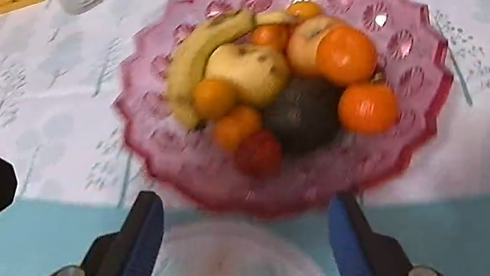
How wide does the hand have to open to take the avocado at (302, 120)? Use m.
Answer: The avocado at (302, 120): about 0.058 m.
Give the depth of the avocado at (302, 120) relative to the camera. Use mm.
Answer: Depth: 296 mm.
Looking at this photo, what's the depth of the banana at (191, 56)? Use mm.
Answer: Looks like 346 mm.
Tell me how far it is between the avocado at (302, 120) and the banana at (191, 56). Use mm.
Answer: It's about 116 mm.
